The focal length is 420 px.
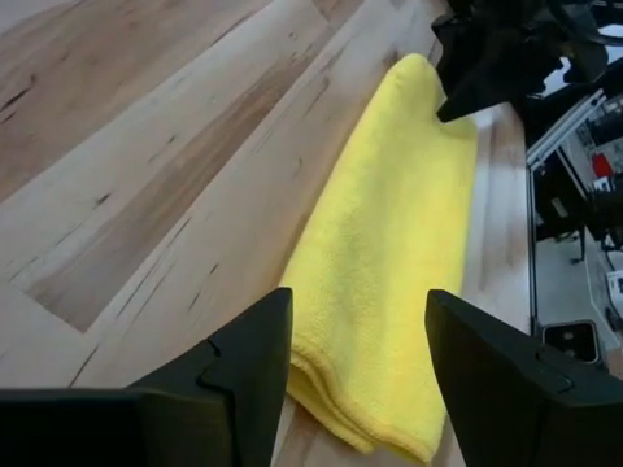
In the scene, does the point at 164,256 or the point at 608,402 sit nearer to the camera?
the point at 608,402

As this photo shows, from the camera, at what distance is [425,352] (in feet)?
0.820

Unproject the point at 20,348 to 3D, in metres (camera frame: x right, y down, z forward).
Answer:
(-0.088, 0.035, 0.129)

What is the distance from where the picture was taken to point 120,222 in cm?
16.3

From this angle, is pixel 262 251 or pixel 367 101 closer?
pixel 262 251

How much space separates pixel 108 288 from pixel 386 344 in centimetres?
14.8

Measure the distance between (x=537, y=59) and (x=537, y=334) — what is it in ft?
0.833

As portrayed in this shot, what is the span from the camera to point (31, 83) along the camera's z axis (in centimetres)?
15.7

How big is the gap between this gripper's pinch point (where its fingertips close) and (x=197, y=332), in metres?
0.087

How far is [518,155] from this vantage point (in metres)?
0.580

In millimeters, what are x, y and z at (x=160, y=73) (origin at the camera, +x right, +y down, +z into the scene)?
(-70, -75, 199)

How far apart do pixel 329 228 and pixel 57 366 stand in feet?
0.448

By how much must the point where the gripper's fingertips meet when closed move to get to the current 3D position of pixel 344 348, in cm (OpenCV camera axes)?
(0.2, 3.7, 9.7)

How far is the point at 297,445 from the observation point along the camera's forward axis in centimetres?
18.3

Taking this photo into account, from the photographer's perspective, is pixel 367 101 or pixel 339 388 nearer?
pixel 339 388

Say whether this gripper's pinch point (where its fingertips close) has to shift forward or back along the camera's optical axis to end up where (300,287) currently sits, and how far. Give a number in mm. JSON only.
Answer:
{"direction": "forward", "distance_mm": 90}

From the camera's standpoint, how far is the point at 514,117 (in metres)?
0.635

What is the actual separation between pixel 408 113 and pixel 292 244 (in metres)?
0.178

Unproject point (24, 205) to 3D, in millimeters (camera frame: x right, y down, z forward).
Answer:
(-95, -9, 142)

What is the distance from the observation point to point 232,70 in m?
0.234

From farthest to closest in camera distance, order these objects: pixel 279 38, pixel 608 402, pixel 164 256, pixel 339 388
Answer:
pixel 279 38, pixel 339 388, pixel 164 256, pixel 608 402

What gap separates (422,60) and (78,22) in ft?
0.936

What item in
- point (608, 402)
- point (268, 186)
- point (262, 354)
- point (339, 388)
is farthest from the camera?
point (268, 186)

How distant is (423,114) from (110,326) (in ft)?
0.991

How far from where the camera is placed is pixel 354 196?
0.830 ft

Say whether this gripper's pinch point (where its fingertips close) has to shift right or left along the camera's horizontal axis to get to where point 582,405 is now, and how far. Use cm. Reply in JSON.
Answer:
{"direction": "right", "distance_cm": 1.9}

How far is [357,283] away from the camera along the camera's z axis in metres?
0.231
